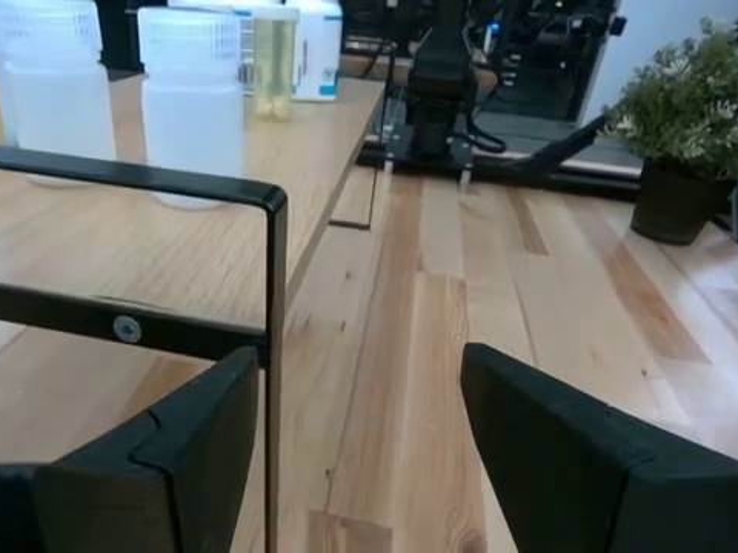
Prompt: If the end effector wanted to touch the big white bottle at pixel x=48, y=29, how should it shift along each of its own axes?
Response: left 9.5 cm / up 7.7 cm / forward 7.8 cm

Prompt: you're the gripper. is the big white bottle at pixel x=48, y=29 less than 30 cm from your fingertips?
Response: yep

